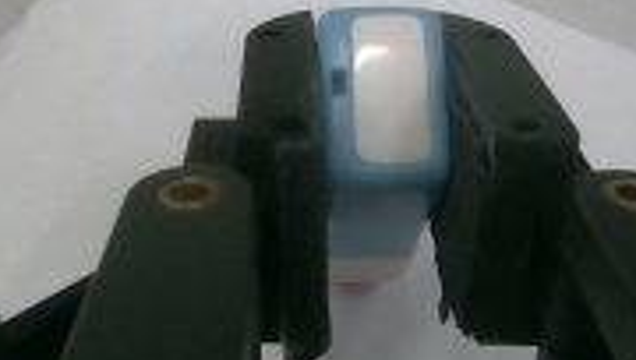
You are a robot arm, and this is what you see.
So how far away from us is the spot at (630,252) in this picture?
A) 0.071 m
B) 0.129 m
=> A)
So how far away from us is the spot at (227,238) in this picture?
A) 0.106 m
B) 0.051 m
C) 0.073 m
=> C)
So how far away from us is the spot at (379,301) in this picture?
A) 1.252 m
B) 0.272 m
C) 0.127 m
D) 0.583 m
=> C)
